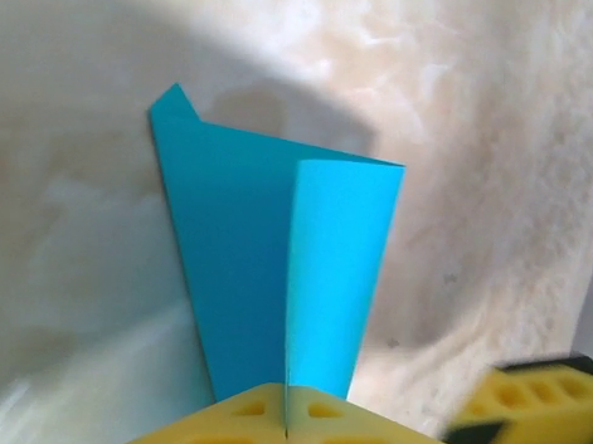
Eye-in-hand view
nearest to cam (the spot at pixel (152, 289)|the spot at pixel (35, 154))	spot at pixel (35, 154)
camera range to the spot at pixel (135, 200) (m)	0.10
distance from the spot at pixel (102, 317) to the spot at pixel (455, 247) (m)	0.18
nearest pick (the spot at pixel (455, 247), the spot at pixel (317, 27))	spot at pixel (317, 27)
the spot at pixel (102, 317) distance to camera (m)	0.10
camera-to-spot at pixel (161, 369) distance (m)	0.12
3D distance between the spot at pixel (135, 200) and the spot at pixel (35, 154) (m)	0.02
